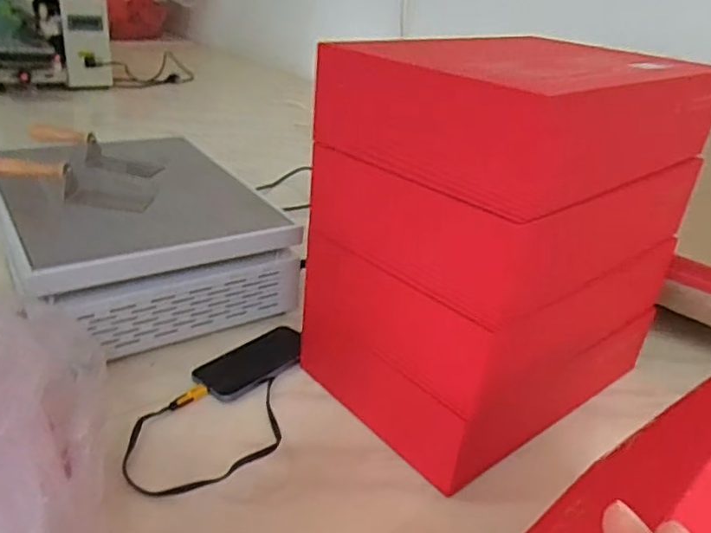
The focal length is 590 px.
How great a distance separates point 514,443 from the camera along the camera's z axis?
0.607m

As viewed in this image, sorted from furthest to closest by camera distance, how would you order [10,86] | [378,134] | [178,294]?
1. [10,86]
2. [178,294]
3. [378,134]

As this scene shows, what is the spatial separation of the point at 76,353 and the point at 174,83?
1.741 m

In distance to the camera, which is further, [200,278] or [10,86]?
[10,86]

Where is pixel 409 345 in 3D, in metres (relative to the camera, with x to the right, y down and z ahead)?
(0.049, 0.073, 0.543)

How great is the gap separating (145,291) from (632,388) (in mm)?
579

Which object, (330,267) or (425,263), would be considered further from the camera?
(330,267)

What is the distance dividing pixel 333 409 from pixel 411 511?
0.147 m

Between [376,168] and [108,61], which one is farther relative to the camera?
[108,61]

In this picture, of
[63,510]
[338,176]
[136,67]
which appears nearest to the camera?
[63,510]

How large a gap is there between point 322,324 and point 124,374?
0.240 m

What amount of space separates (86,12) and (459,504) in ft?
5.848

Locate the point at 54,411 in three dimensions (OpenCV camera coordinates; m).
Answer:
(-0.204, 0.098, 0.398)

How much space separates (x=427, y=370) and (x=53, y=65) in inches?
64.80

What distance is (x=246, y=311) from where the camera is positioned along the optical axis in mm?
745

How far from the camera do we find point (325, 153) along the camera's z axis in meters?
0.556

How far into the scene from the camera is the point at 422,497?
55.0cm

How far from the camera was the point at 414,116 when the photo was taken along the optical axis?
0.463m

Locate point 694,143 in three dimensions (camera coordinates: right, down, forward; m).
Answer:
(0.347, -0.126, 0.608)

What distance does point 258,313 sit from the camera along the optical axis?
29.83 inches

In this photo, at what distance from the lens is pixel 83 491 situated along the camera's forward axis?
0.413 meters

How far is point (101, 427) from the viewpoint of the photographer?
44.6 cm

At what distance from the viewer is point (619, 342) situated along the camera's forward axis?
685mm
